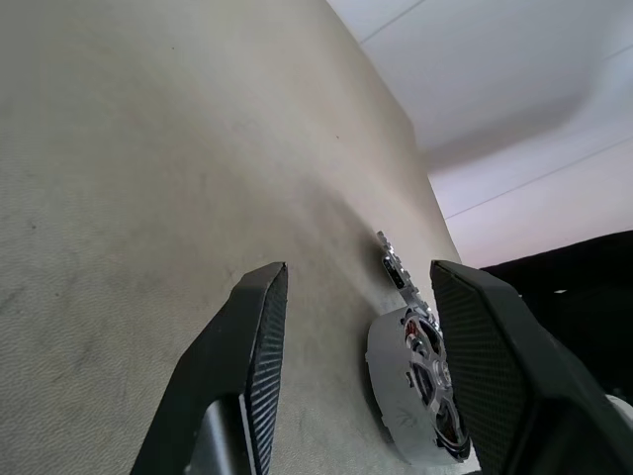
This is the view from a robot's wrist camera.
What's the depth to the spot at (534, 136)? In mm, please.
Depth: 896 mm.
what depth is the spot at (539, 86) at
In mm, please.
833 mm from the camera.
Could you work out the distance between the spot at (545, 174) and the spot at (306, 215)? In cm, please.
That's roughly 93.1 cm.
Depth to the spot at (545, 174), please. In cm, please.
Around 96.0 cm.
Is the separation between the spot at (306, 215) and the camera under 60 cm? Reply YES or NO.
YES
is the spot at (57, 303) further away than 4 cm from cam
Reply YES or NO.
YES
